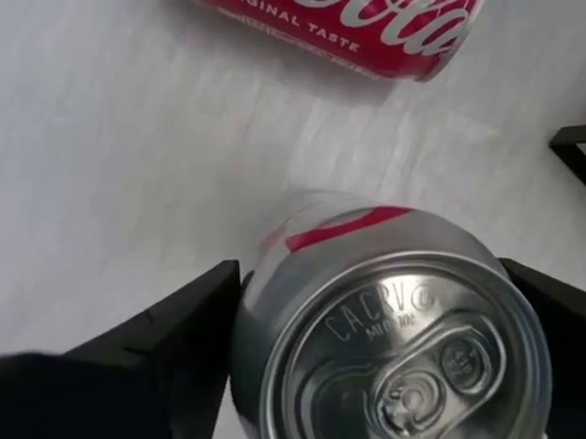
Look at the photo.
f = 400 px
**Question:** please estimate depth for the spot at column 12, row 254
Answer in a sentence.
**Answer:** The scene depth at the spot at column 12, row 254 is 17.8 centimetres.

**Question:** please estimate depth for the spot at column 569, row 167
Answer in a sentence.
**Answer:** The scene depth at the spot at column 569, row 167 is 19.7 centimetres.

**Question:** please estimate depth for the spot at column 391, row 190
Answer in a sentence.
**Answer:** The scene depth at the spot at column 391, row 190 is 19.1 centimetres.

**Question:** please estimate depth for the spot at column 343, row 35
Answer in a sentence.
**Answer:** The scene depth at the spot at column 343, row 35 is 13.4 centimetres.

**Question:** please estimate depth for the spot at column 398, row 355
Answer in a sentence.
**Answer:** The scene depth at the spot at column 398, row 355 is 6.6 centimetres.

